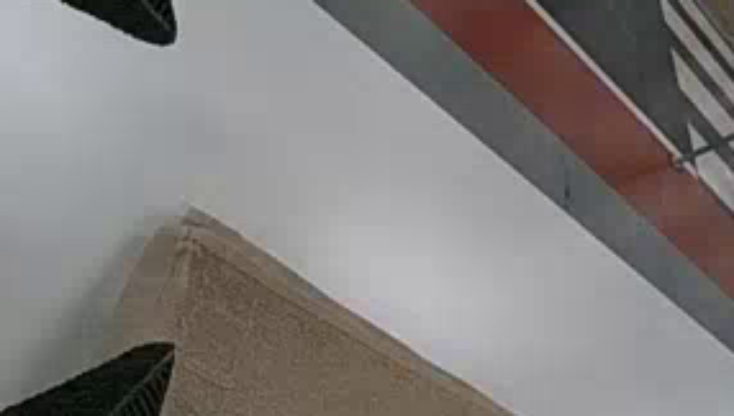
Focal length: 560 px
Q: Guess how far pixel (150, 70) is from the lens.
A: It's 34.2 cm away.
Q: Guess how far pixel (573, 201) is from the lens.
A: It's 227.3 cm away.
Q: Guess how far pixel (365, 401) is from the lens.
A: It's 34.0 cm away.
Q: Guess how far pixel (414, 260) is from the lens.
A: It's 41.3 cm away.
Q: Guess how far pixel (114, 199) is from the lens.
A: It's 30.1 cm away.
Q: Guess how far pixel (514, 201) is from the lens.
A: It's 51.4 cm away.
